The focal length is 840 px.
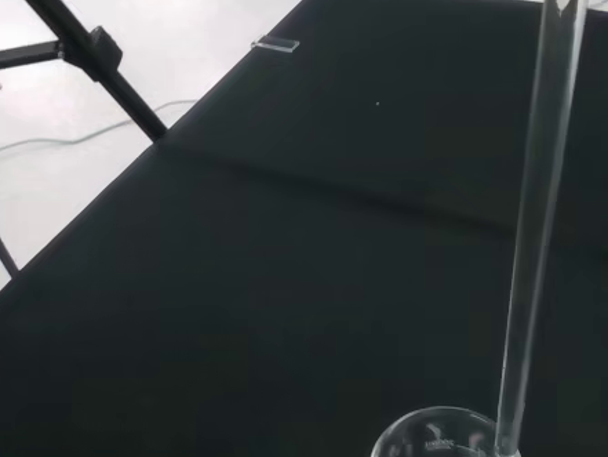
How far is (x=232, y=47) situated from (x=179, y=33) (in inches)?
7.16

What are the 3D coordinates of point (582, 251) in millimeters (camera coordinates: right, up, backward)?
(194, -16, -582)

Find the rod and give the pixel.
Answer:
(541, 196)

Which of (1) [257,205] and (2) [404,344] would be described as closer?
(2) [404,344]

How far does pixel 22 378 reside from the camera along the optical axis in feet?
1.84

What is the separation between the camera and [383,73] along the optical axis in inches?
30.89

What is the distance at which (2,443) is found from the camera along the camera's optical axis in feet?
1.72

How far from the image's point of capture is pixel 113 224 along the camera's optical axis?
0.67 metres

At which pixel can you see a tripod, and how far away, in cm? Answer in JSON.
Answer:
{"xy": [21, 57], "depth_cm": 71.8}

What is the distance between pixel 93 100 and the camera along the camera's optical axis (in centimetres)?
209.5

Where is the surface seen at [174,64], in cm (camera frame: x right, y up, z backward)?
(-33.6, 42.7, -220.8)

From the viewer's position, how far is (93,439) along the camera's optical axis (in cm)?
51.6

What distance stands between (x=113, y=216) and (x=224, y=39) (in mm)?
1686

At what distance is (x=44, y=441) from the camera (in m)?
0.52

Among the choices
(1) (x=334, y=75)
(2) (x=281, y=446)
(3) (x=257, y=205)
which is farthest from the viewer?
(1) (x=334, y=75)

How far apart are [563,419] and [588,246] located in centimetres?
14.9

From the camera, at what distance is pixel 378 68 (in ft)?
2.60

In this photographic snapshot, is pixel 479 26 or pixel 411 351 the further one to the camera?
pixel 479 26

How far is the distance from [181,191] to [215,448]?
250mm
